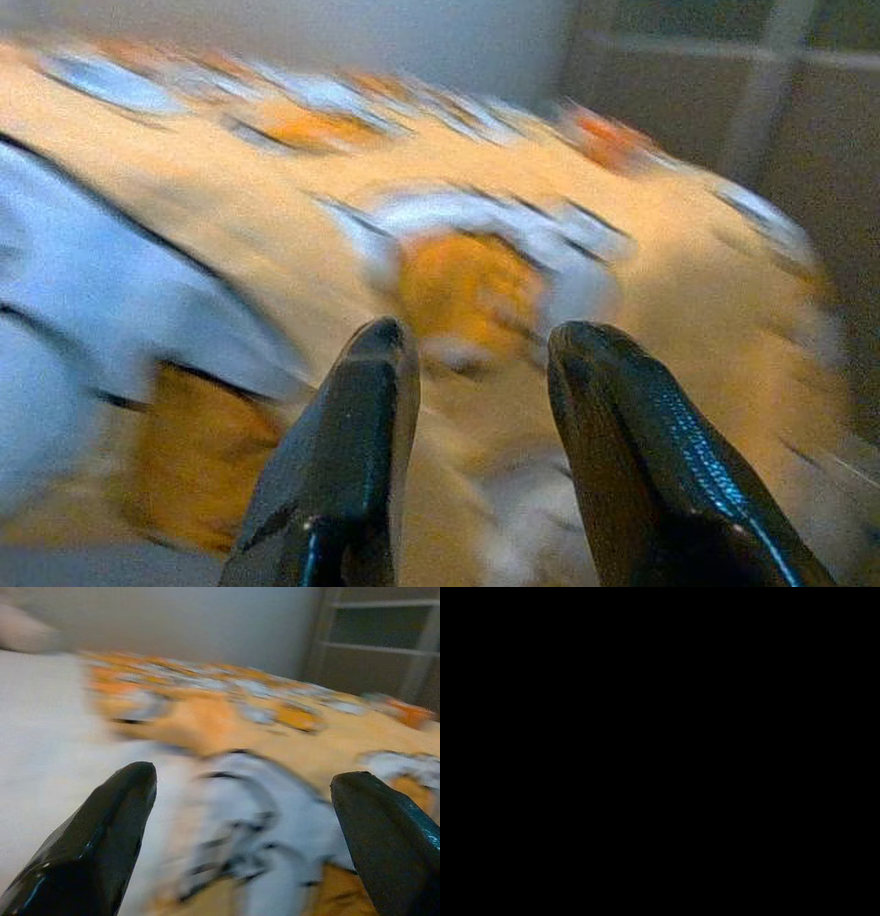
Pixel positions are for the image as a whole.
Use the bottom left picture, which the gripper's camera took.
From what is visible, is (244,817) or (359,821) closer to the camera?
(359,821)

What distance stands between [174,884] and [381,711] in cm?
73.6

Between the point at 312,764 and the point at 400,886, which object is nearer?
the point at 400,886

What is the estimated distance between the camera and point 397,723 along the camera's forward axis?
2.255ft

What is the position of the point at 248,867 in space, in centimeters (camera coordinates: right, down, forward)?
(2.6, 11.9, 28.8)

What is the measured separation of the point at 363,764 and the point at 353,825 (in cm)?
39.1

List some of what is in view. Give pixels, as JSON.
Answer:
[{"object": "orange bottle", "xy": [413, 713]}]

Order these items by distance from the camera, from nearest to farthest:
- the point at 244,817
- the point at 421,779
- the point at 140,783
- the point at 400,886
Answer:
the point at 400,886, the point at 140,783, the point at 244,817, the point at 421,779

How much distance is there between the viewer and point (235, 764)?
0.994ft

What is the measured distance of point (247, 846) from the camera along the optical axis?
287 millimetres

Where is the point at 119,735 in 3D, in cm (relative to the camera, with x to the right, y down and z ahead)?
(-13.8, -2.1, 37.6)

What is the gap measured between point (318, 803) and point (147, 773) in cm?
26.8

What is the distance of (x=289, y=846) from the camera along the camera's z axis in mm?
311

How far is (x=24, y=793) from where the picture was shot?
0.251 m

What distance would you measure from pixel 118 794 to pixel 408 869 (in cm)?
7.3

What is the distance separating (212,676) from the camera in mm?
881

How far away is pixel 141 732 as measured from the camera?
373 millimetres

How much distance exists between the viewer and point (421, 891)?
0.202 feet
